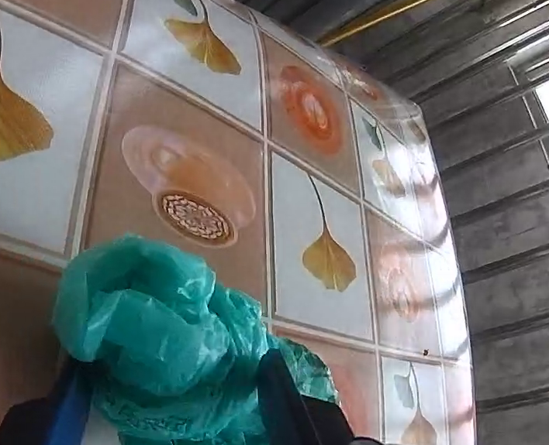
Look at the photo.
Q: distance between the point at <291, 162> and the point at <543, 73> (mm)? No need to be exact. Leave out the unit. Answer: 1187
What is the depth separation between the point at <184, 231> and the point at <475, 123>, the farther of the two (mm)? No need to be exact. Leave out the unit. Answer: 1024
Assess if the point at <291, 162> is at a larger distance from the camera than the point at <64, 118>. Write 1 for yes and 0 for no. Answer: 1
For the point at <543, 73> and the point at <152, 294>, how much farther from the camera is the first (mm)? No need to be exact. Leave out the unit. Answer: 1008
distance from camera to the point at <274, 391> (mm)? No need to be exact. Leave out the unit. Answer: 107
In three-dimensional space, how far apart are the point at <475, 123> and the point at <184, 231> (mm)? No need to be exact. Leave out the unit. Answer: 1218
